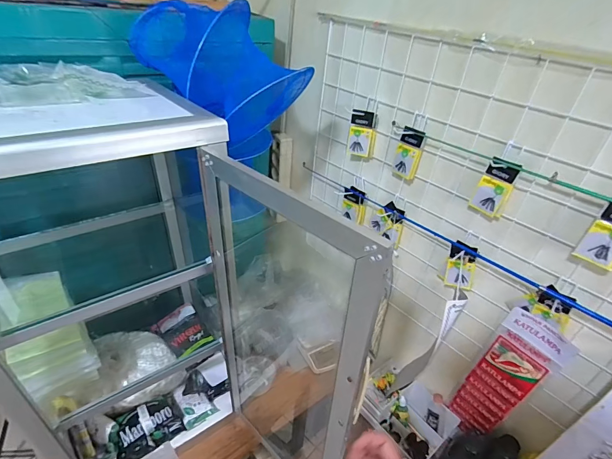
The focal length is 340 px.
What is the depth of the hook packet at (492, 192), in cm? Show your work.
Edge pixels: (506, 162), (482, 213)
Actual size: about 9.7 cm
Apparent size = sqrt((506 - 482)^2 + (213 - 162)^2) = 56 px
Depth = focal length * actual size / apparent size = 340 * 9.7 / 56 = 58.9 cm
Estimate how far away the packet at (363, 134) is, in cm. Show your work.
Edge pixels: (366, 110), (360, 158)
Actual size: about 10.4 cm
Apparent size = sqrt((366 - 360)^2 + (158 - 110)^2) = 48 px
Depth = focal length * actual size / apparent size = 340 * 10.4 / 48 = 73.7 cm
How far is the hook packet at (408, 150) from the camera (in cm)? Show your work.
Edge pixels: (415, 128), (401, 177)
Actual size: about 10.2 cm
Apparent size = sqrt((415 - 401)^2 + (177 - 128)^2) = 51 px
Depth = focal length * actual size / apparent size = 340 * 10.2 / 51 = 68.0 cm
